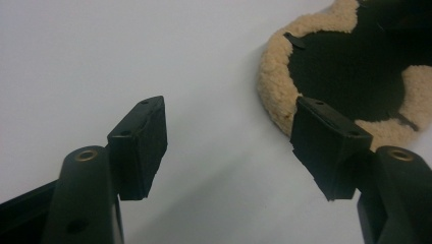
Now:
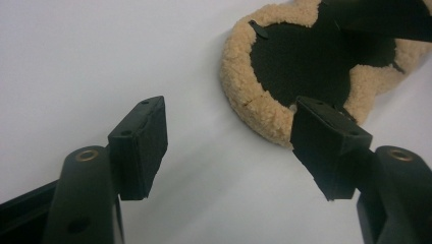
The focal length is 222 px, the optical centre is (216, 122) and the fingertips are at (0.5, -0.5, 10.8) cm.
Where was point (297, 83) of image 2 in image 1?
[341, 91]
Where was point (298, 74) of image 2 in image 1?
[341, 81]
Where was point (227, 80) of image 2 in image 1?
[266, 93]
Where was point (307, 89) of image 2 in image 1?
[353, 97]
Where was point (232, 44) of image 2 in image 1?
[269, 57]
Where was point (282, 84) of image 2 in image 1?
[325, 93]
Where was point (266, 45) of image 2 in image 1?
[304, 55]
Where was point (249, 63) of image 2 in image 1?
[287, 74]
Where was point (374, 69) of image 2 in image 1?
[431, 69]
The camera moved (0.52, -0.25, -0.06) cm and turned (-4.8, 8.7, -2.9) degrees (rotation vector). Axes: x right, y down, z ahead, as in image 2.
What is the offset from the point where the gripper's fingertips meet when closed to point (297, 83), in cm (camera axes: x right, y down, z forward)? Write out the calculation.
Same point in image 1: (341, 91)
Lens distortion: small
Without the rotation = (341, 91) rotated by (4.8, -8.7, 2.9) degrees = (303, 80)
Shift in x = 303 − 297 = 6 px, too small to triangulate
Estimated depth ≈ 17.4 cm
Right of the camera = (x − centre x) × depth ÷ focal length = (297 − 216) × 17.4 ÷ 222 = 6.3 cm
Down from the camera = (y − centre y) × depth ÷ focal length = (83 − 122) × 17.4 ÷ 222 = -3.1 cm
From the fingertips = (right, down, depth) − fingertips = (6.3, -3.1, 17.4) − (0.5, -0.5, 10.8) = (5.8, -2.6, 6.6) cm
Between the fingers? no
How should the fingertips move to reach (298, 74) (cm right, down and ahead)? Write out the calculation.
Same point in image 1: (341, 81)
Lens distortion: small
Without the rotation = (341, 81) rotated by (4.8, -8.7, 2.9) degrees = (304, 70)
Shift in x = 304 − 298 = 6 px, too small to triangulate
Estimated depth ≈ 17.8 cm
Right of the camera = (x − centre x) × depth ÷ focal length = (298 − 216) × 17.8 ÷ 222 = 6.6 cm
Down from the camera = (y − centre y) × depth ÷ focal length = (74 − 122) × 17.8 ÷ 222 = -3.8 cm
From the fingertips = (right, down, depth) − fingertips = (6.6, -3.8, 17.8) − (0.5, -0.5, 10.8) = (6.1, -3.3, 7.0) cm
Between the fingers? no
